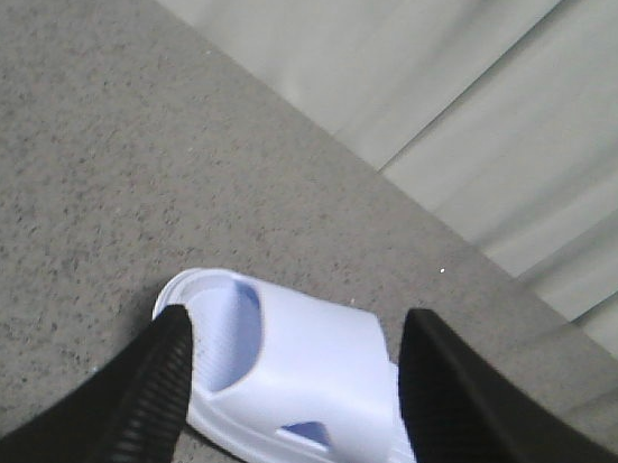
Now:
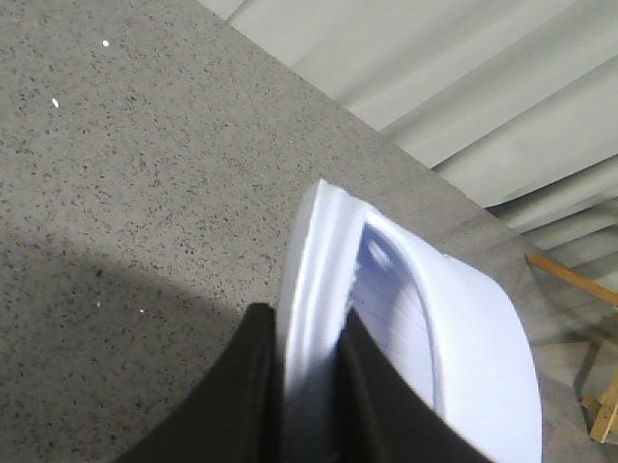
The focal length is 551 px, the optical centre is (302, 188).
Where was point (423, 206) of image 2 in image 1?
[571, 356]
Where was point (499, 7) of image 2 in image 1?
out of view
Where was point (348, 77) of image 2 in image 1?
[482, 226]
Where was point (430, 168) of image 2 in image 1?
[570, 321]
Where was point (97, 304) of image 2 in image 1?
hidden
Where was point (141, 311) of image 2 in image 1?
hidden
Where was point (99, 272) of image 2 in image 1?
hidden
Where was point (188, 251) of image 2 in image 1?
hidden
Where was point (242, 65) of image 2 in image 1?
[394, 208]
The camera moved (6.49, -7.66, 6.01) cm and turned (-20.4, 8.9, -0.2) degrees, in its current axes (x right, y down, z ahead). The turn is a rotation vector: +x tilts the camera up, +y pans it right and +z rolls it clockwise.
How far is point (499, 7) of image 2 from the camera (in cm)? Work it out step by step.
Match in image 1: out of view, so can't triangulate
Estimated depth ≈ 56.9 cm
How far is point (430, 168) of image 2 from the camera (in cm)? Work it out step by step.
Match in image 1: (570, 321)
Lens distortion: small
Corrected for the turn = (570, 321) rotated by (20.4, -8.9, 0.2) degrees = (466, 120)
Parallax in y = 120 - 168 = -48 px
Pixels from centre = 120 - 188 = -68 px
Depth = (focal length · move down - pixels from centre · move ahead) / parallax = (551 · (-7.66) - (-68) · 6.01) / (-48) = (-4220.66 - (-408.68)) / (-48) = -3811.98 / (-48) = 79.4 cm
